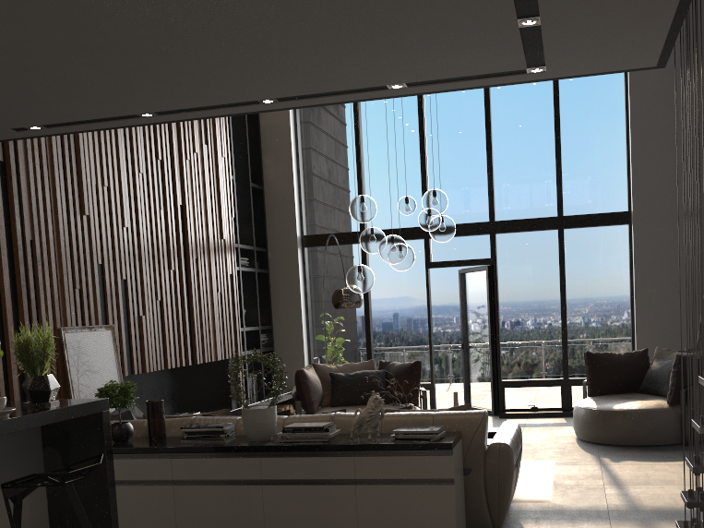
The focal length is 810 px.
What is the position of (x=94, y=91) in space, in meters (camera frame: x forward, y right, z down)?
(4.37, -1.31, -0.87)

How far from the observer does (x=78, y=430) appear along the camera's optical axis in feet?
11.0

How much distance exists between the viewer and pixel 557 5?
11.2 feet

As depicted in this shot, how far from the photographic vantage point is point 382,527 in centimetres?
448

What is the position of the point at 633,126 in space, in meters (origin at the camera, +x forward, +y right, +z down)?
(9.85, 3.38, -1.64)

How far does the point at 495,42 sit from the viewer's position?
12.6ft

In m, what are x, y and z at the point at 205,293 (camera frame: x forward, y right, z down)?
(8.68, -1.55, 0.32)

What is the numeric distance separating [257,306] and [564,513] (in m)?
5.97

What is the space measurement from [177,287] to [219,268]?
3.54ft

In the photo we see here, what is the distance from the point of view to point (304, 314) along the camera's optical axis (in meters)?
11.0

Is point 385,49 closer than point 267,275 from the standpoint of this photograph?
Yes

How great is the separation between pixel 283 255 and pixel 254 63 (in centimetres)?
703

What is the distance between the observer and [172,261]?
803cm

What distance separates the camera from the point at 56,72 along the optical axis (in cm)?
402

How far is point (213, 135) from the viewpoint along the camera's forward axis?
9296 millimetres

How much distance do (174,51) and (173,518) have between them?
106 inches

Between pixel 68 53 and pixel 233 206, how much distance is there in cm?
636

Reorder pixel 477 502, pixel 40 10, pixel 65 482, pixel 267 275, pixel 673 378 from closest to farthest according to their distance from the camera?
pixel 65 482
pixel 40 10
pixel 477 502
pixel 673 378
pixel 267 275

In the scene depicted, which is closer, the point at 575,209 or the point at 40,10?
the point at 40,10

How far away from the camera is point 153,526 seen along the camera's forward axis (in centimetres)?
487

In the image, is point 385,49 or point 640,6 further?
point 385,49

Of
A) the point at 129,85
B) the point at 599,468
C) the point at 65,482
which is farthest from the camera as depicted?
the point at 599,468

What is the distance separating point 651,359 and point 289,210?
5033 millimetres
